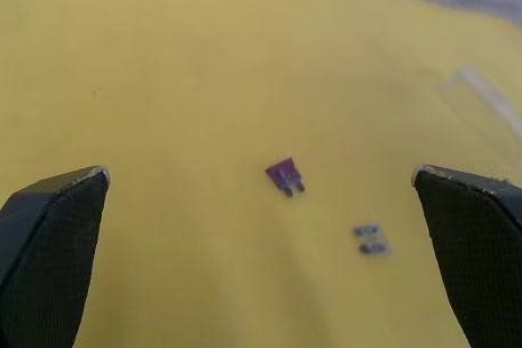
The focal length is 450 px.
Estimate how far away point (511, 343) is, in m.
0.07
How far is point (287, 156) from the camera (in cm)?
25.1
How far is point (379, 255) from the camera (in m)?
0.23
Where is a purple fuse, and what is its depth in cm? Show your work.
Pixel: (283, 173)
Opposite edges: (278, 164), (292, 192)
Apparent size = √((292 - 278)² + (192 - 164)²) = 31 px
True size ≈ 1.7 cm
Depth = focal length × true size / apparent size = 450 × 1.7 / 31 = 24.7 cm
